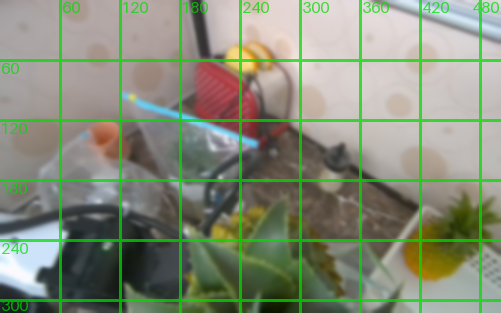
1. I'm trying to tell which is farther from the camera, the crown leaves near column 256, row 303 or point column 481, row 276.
point column 481, row 276
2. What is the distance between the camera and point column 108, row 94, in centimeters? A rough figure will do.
82
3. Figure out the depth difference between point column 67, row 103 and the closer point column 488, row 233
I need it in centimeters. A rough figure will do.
31
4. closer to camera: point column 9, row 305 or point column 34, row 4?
point column 9, row 305
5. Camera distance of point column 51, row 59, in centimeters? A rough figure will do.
67
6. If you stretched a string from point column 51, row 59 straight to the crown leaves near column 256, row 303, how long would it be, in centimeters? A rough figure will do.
80
